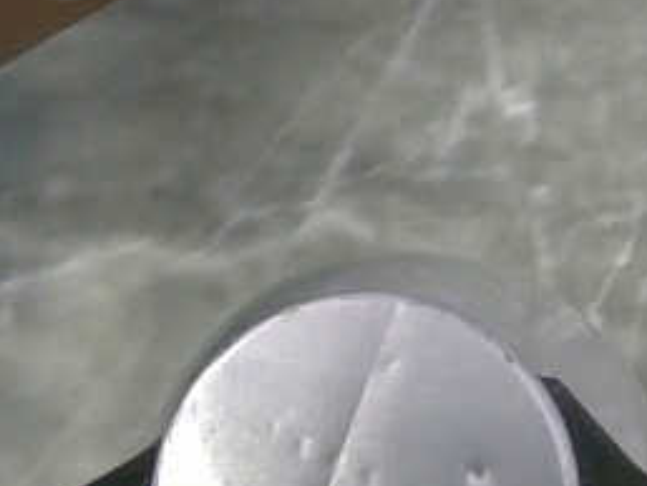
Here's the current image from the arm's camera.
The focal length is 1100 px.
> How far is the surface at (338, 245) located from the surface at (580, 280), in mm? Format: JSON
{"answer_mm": 77}
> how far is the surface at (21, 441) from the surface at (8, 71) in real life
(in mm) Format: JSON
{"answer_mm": 123}
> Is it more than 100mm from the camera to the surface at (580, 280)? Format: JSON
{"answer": true}
